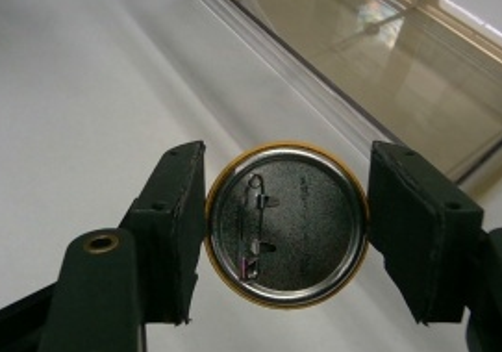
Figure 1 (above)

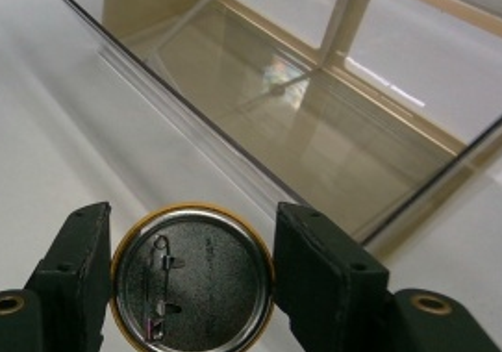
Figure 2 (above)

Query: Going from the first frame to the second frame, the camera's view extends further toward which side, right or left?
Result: right
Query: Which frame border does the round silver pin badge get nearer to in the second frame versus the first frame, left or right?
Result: left
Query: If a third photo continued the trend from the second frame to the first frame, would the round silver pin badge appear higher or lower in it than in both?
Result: higher
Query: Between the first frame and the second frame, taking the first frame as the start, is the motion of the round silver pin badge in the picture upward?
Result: no
